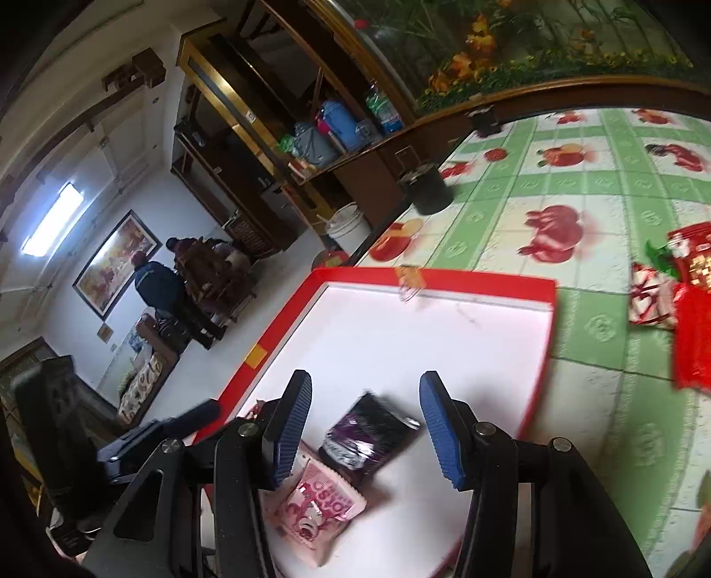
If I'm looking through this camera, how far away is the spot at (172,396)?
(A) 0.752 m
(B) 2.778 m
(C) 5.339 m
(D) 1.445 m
B
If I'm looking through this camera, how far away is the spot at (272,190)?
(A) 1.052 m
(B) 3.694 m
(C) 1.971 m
B
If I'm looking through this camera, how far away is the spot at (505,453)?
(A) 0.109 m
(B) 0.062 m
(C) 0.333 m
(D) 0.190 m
B
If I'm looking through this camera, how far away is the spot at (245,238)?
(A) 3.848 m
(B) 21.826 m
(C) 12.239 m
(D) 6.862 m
A
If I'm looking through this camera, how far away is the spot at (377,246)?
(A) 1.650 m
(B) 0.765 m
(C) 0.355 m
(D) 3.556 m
C
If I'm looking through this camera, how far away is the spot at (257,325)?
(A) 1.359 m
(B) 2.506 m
B
